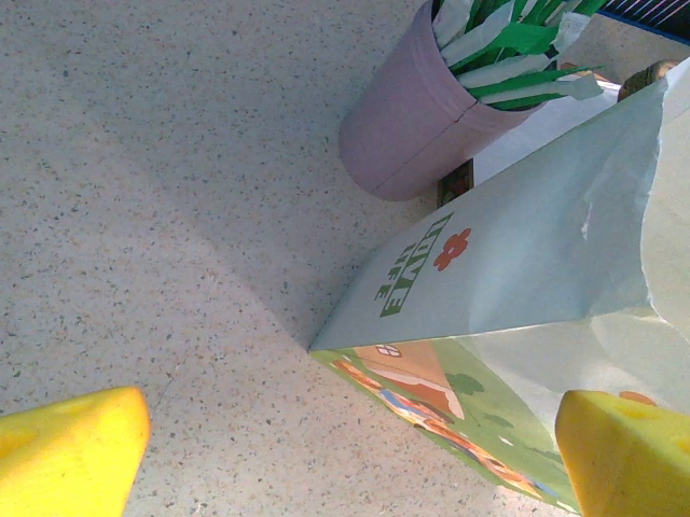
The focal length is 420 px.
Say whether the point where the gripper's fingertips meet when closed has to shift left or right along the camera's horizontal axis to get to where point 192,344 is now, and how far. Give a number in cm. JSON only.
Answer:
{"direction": "left", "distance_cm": 11.3}

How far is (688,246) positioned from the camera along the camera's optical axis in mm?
192

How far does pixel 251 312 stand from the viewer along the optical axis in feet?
1.072

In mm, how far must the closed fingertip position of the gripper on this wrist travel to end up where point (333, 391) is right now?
253

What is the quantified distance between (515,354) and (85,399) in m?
0.122

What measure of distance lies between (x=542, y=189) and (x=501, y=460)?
183 mm

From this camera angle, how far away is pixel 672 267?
0.668 ft

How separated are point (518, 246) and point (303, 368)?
22.2 cm

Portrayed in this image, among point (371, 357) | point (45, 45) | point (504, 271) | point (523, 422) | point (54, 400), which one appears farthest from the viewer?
point (45, 45)

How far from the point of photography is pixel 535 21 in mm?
208

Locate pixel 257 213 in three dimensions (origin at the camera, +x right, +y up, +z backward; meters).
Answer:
(-0.072, 0.036, -0.346)

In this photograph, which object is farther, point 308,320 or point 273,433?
point 308,320

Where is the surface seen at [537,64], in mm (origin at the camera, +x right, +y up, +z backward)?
(94, 95, -203)

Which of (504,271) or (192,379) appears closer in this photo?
(504,271)

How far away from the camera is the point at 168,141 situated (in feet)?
1.095

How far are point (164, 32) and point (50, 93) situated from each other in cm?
10.5

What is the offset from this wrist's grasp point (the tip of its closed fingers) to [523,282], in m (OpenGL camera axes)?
(0.058, 0.026, -0.045)

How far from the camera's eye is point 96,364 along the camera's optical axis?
0.925ft

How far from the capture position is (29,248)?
11.16 inches

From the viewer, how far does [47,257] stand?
0.938ft

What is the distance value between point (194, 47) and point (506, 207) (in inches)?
12.33

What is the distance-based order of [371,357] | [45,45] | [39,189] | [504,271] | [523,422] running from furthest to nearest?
[45,45], [39,189], [371,357], [523,422], [504,271]

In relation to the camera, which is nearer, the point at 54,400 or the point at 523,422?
the point at 523,422

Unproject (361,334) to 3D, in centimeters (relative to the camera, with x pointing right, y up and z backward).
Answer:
(1.0, -4.4, -24.4)

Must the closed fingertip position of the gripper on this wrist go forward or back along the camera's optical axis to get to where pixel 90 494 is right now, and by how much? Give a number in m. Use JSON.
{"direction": "back", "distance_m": 0.019}

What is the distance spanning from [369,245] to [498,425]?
0.675 ft

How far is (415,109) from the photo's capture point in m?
0.281
